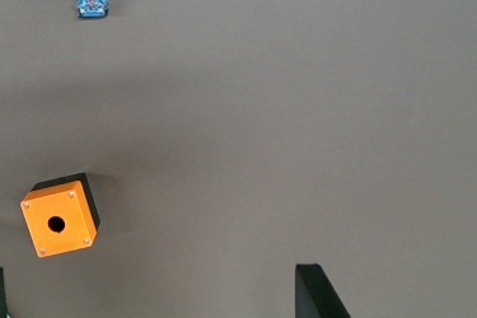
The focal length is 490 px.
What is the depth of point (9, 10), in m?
0.620
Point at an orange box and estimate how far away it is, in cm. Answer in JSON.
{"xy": [60, 214], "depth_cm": 60.7}
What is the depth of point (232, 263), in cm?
68.3
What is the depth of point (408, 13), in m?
0.610
